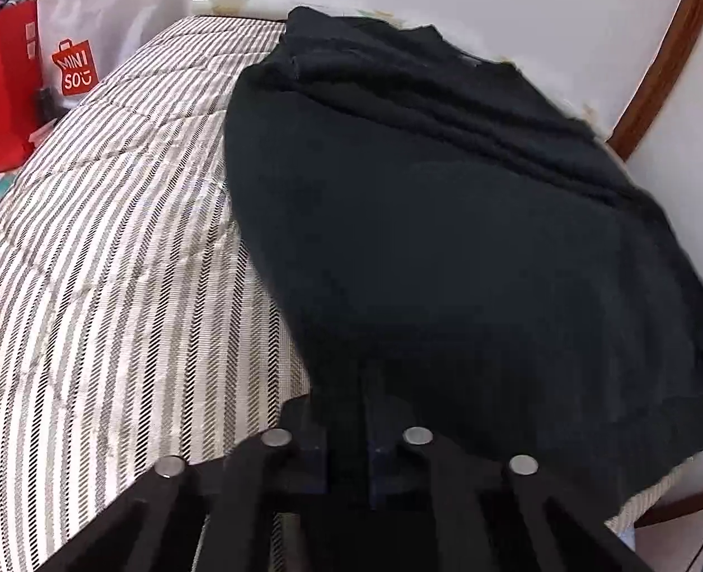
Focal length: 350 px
Q1. Find a striped bed cover. Give the pixel, then the depth in cm.
A1. <97, 257>, 13.1 cm

Q2. From the camera, how far is point <106, 32>?
A2. Point <106, 32> lies at roughly 28.8 cm from the camera.

